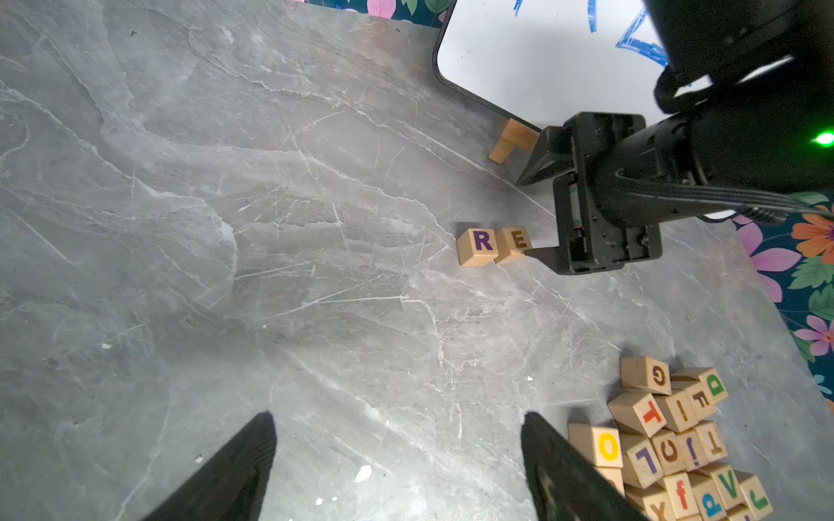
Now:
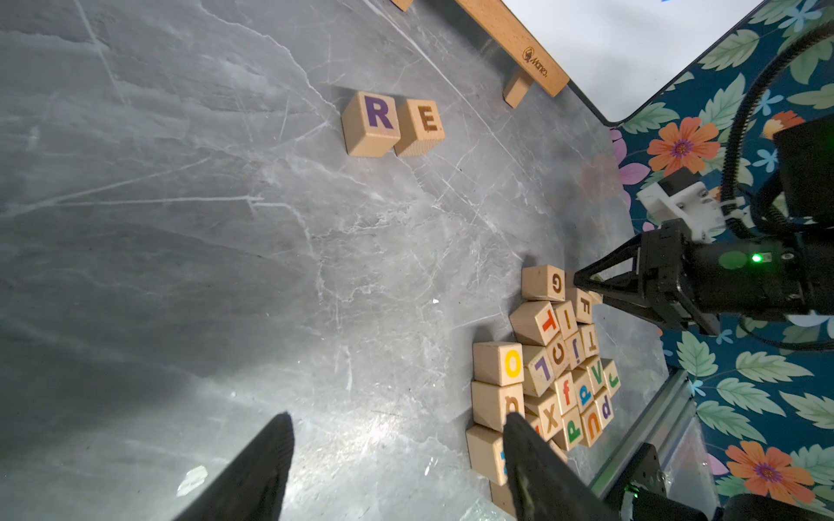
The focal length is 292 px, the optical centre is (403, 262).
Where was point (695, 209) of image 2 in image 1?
moved
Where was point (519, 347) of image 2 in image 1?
[615, 432]
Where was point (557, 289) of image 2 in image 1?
[659, 382]
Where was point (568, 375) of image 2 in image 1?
[683, 476]
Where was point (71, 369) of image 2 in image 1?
[316, 389]
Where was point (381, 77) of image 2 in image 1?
[483, 210]
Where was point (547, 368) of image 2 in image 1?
[652, 461]
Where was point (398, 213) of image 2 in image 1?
[497, 306]
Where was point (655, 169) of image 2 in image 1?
[808, 255]
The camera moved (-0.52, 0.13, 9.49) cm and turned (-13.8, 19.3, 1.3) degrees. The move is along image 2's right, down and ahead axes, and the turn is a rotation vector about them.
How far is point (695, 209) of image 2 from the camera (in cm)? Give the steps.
In image 1: it moved, so can't triangulate
Depth by eye ≈ 25.5 cm
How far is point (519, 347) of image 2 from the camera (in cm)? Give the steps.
In image 1: (615, 432)
Lens distortion: small, but non-square pixels can throw off triangulation
Depth by eye ≈ 24.2 cm
